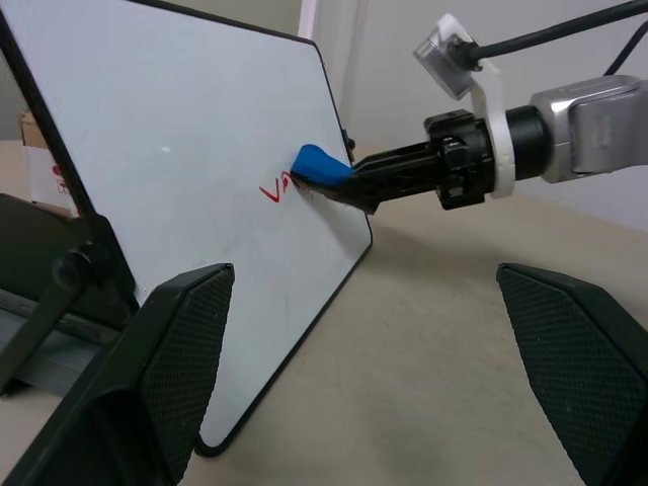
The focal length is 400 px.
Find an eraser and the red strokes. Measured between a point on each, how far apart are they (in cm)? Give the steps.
Eraser: at (318, 165), depth: about 27.6 cm
Red strokes: at (276, 198), depth: about 26.0 cm
Difference in the image plane: about 3.7 cm
Depth difference = 27.6 - 26.0 = 1.6 cm
Total distance = sqrt(difference in the image plane^2 + depth difference^2) = sqrt(3.7^2 + 1.6^2) = 4.0 cm
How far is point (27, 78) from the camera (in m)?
0.14
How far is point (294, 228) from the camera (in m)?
0.27
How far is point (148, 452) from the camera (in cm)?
6.3
